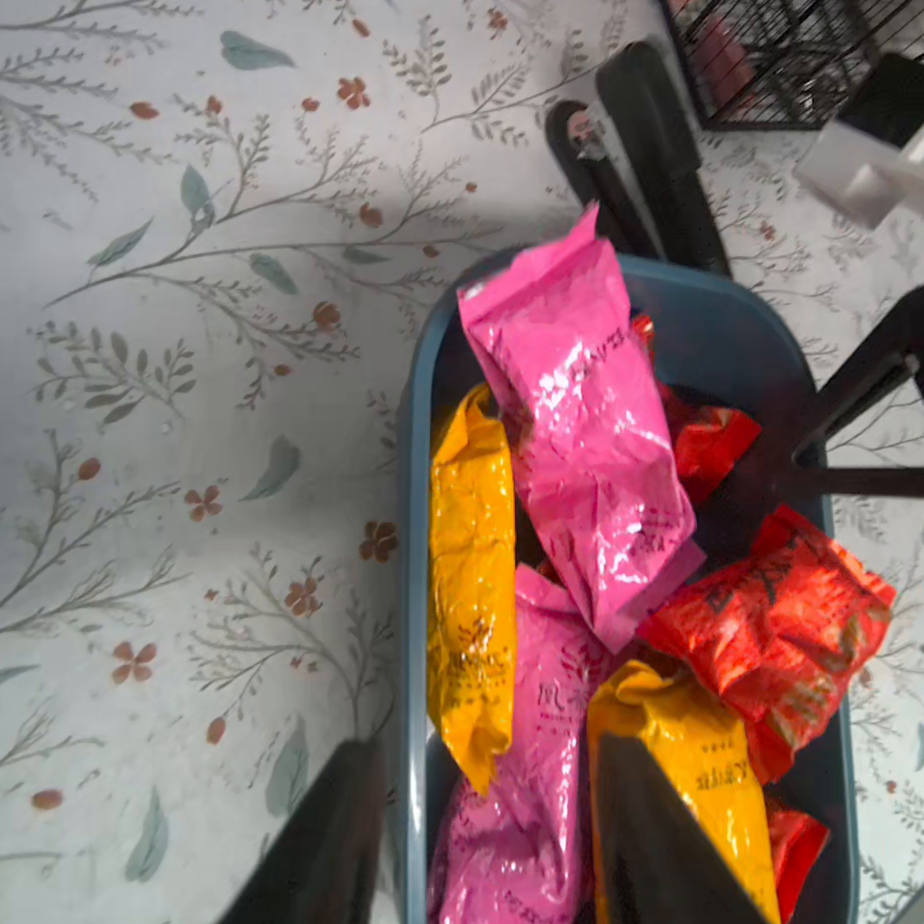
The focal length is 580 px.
In reality, the orange-yellow foil tea bag at pixel [468, 617] is 24 mm wide.
The red sachet at pixel [778, 627] sits 176 mm from the camera.
Along the camera's viewing axis, the orange-yellow foil tea bag at pixel [468, 617] is 159 mm out.
